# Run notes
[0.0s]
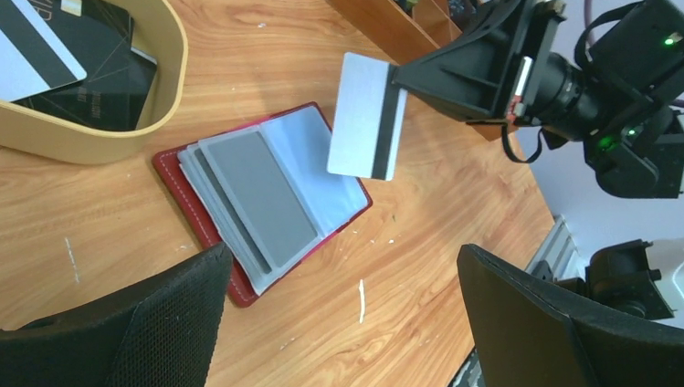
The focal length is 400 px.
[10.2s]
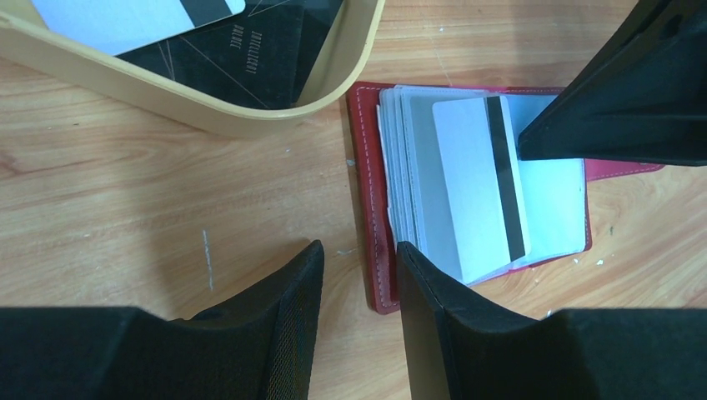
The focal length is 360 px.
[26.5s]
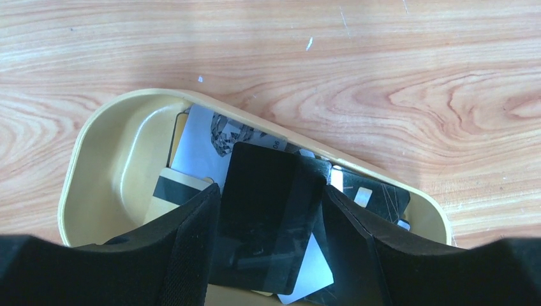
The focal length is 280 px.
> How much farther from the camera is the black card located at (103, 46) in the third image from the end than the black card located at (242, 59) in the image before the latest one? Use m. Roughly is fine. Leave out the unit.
0.09
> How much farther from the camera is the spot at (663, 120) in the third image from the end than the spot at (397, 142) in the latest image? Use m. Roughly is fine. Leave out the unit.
0.16
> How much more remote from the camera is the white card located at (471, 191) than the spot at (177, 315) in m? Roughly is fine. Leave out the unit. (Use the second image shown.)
0.04
